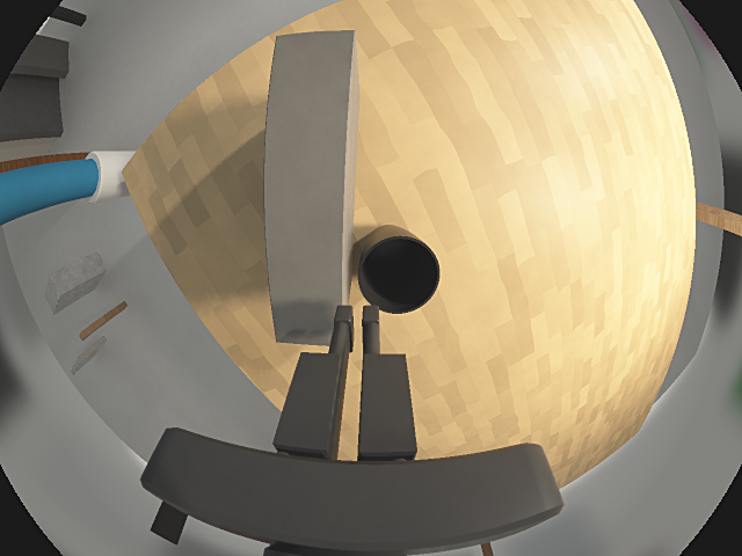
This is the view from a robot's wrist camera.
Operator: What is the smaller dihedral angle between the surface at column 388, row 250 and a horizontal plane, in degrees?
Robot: 0
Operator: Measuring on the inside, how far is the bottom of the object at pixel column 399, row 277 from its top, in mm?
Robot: 96
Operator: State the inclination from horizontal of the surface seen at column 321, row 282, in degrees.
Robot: 0
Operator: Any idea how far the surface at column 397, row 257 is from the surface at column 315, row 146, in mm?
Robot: 185
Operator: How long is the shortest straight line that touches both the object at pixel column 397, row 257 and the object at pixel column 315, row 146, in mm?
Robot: 8
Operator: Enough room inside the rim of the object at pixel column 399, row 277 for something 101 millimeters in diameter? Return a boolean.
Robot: False
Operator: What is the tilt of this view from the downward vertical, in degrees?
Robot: 21
